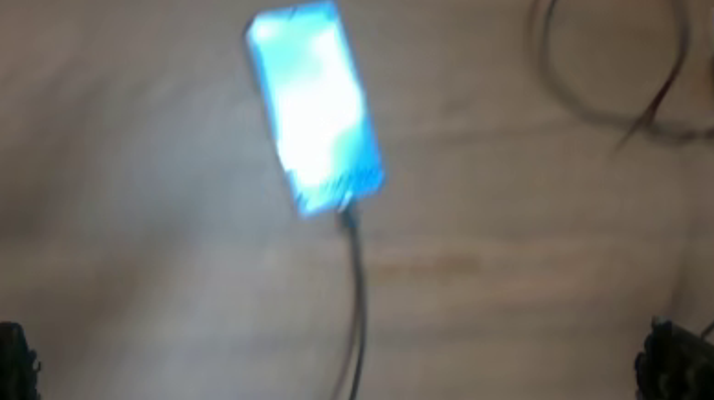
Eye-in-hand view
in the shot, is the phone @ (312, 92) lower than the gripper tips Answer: No.
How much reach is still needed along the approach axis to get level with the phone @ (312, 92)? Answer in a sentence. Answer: Ignoring sideways offset, the phone @ (312, 92) is ahead of the fingertips along the gripper's axis by 0.379 m.
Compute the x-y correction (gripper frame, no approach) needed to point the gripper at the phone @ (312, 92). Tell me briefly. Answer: Move 0.006 m to the left and 0.098 m down.
